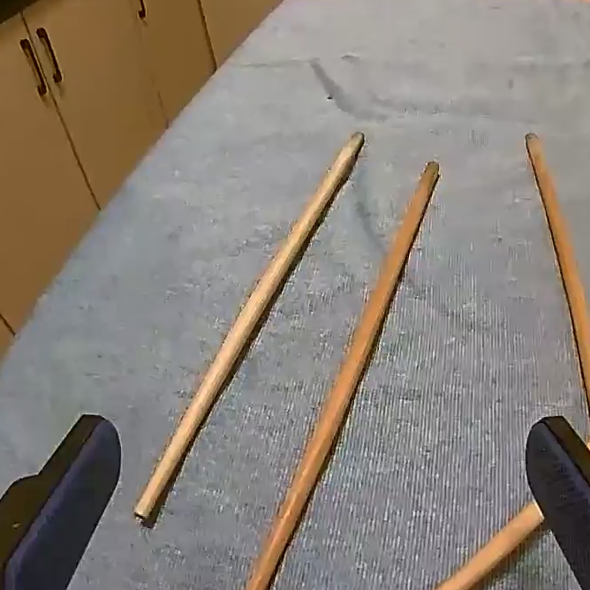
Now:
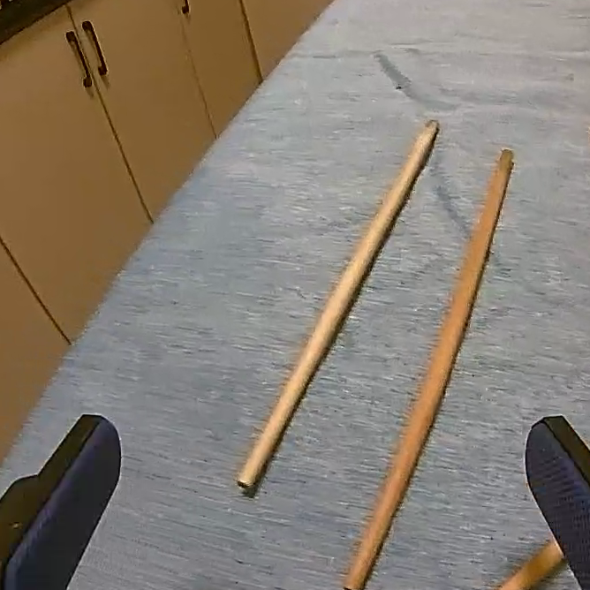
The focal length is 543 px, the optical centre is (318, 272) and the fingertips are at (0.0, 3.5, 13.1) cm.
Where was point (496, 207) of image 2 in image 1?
[415, 224]
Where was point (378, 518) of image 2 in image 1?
[268, 553]
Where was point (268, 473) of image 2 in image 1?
[165, 505]
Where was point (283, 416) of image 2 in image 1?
[181, 447]
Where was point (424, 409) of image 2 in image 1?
[321, 441]
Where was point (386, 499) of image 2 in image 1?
[276, 534]
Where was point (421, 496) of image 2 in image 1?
[315, 532]
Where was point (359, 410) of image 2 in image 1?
[256, 441]
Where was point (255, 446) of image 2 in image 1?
[152, 477]
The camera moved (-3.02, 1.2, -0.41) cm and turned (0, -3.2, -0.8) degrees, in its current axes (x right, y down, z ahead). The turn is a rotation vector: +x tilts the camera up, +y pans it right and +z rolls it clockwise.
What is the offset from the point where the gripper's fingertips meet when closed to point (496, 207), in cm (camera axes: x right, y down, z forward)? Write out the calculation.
Same point in image 1: (415, 224)
Lens distortion: too large to triangulate
Depth ≈ 28.7 cm
Right of the camera ≈ 9.8 cm
Down from the camera ≈ -3.6 cm
From the fingertips = (right, down, depth) - fingertips = (9.8, -3.6, 28.7) - (0.0, 3.5, 13.1) = (9.8, -7.1, 15.6) cm
Between the fingers? no
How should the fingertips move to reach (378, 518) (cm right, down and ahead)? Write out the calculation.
Same point in image 1: (268, 553)
Lens distortion: too large to triangulate
Depth ≈ 17.4 cm
Right of the camera ≈ 2.1 cm
Down from the camera ≈ 8.5 cm
From the fingertips = (right, down, depth) - fingertips = (2.1, 8.5, 17.4) - (0.0, 3.5, 13.1) = (2.1, 5.0, 4.3) cm
Between the fingers? no
